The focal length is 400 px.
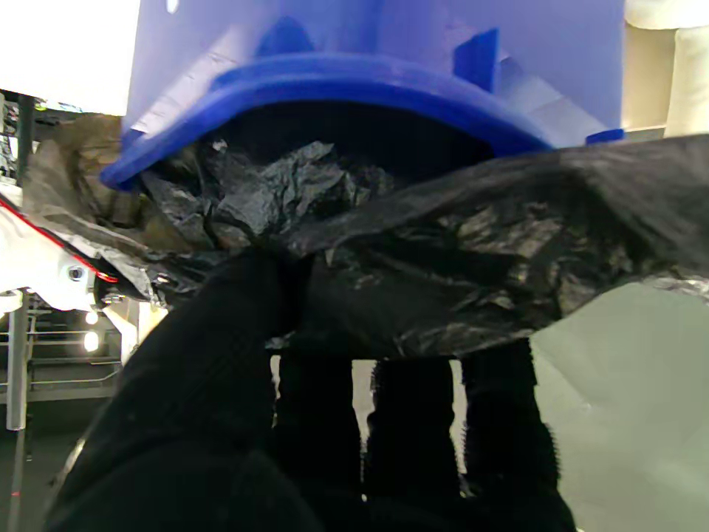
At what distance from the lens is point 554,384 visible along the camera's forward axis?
542mm

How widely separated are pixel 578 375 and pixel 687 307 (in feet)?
0.443

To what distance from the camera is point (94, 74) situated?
0.646 m

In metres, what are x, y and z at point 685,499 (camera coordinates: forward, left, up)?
(0.429, -0.336, -0.238)

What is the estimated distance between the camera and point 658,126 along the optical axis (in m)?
0.492

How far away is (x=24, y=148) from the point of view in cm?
95.0

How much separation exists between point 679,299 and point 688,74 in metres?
0.244

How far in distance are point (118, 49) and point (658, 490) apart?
2.845 feet

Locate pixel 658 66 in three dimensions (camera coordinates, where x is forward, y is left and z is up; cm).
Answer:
(50.0, -34.4, 22.7)

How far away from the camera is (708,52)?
1.536 ft

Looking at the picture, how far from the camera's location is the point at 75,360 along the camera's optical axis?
5228 millimetres

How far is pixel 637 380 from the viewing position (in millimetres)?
478

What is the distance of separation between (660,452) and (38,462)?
5193 millimetres

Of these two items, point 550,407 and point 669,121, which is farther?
point 550,407

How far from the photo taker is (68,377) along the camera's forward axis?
5093 millimetres

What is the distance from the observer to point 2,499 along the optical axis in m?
3.214

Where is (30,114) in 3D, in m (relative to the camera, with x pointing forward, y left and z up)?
(0.927, 0.796, 0.374)

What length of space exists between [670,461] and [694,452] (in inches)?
0.95

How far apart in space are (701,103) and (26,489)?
503.9 centimetres
